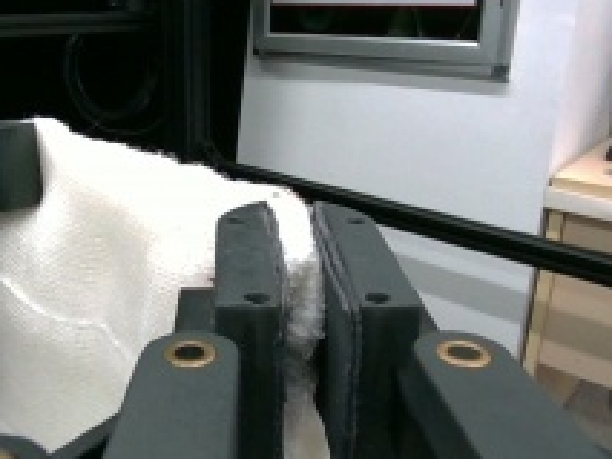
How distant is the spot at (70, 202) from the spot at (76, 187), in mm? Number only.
4
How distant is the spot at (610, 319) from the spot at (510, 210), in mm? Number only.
281
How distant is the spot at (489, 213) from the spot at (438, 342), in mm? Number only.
1275
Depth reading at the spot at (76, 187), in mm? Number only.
157
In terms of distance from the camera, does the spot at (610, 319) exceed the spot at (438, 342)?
Yes
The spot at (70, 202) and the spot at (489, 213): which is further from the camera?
spot at (489, 213)
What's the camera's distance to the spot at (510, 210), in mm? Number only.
1280
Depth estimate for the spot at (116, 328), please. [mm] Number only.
147
